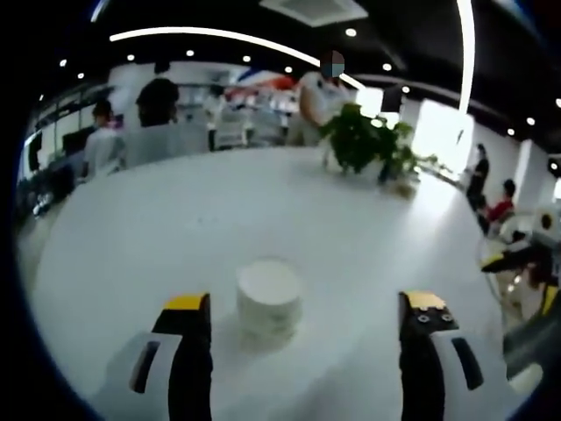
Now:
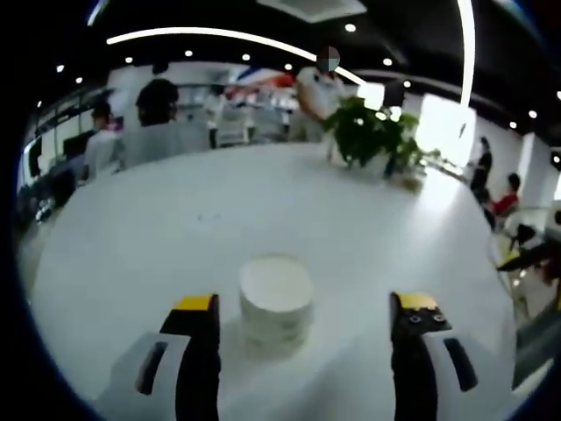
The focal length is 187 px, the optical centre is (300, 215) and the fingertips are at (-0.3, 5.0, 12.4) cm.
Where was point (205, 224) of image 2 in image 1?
[203, 226]
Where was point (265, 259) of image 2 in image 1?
[259, 260]
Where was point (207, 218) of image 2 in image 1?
[205, 221]
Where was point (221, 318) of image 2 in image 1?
[212, 318]
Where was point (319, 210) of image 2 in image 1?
[313, 215]
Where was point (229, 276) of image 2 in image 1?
[225, 277]
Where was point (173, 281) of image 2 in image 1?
[172, 280]
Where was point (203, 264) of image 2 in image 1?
[201, 264]
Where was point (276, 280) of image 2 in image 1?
[269, 279]
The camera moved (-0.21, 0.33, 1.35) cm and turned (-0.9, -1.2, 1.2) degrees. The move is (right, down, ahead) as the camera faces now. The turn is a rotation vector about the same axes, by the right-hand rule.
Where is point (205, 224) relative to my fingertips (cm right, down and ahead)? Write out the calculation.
Same point in image 1: (203, 226)
Lens distortion: small
Without the rotation = (203, 226) rotated by (0.9, 1.2, -1.2) degrees = (208, 225)
Shift in x = 208 - 205 = 3 px, too small to triangulate
Depth: about 28.4 cm
Right of the camera: about -15.8 cm
Down from the camera: about 1.4 cm
Offset = (right, down, depth) - fingertips = (-15.8, 1.4, 28.4) - (-0.3, 5.0, 12.4) = (-15.5, -3.6, 16.0) cm
Would the fingertips close on that exact spot? no
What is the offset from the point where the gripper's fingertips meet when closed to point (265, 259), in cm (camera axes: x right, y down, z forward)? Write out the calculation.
Same point in image 1: (259, 260)
Lens distortion: small
Without the rotation = (259, 260) rotated by (0.9, 1.2, -1.2) degrees = (264, 258)
Shift in x = 264 - 265 = -1 px, too small to triangulate
Depth: about 13.5 cm
Right of the camera = (x - centre x) * depth / focal length = (265 - 300) * 13.5 / 187 = -2.5 cm
Down from the camera = (y - centre y) * depth / focal length = (259 - 215) * 13.5 / 187 = 3.2 cm
Offset = (right, down, depth) - fingertips = (-2.5, 3.2, 13.5) - (-0.3, 5.0, 12.4) = (-2.2, -1.8, 1.1) cm
Would the fingertips close on that exact spot? no
